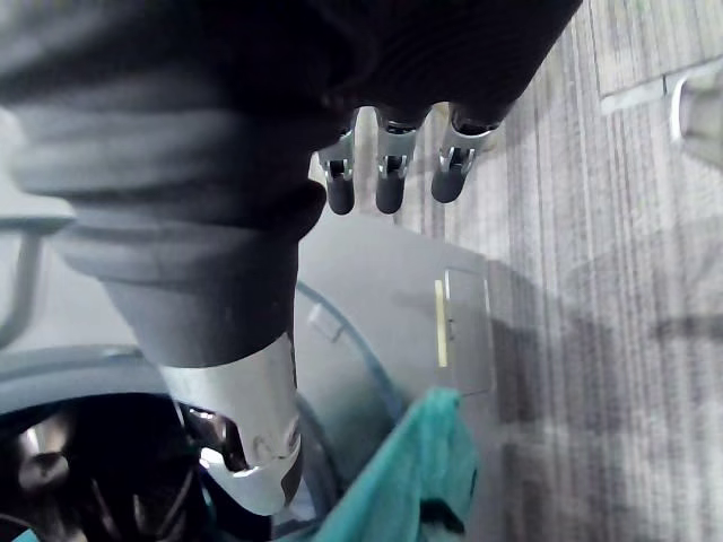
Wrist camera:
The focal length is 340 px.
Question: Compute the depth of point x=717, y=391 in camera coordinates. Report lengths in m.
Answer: It's roughly 0.298 m from the lens.

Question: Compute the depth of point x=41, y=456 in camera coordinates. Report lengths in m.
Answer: It's roughly 0.148 m from the lens.

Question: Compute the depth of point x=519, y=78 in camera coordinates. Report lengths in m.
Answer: It's roughly 0.073 m from the lens.

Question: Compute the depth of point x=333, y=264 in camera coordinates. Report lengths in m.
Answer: It's roughly 0.283 m from the lens.

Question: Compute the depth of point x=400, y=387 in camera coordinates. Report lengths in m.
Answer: It's roughly 0.320 m from the lens.

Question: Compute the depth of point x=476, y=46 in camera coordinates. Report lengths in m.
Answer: It's roughly 0.059 m from the lens.

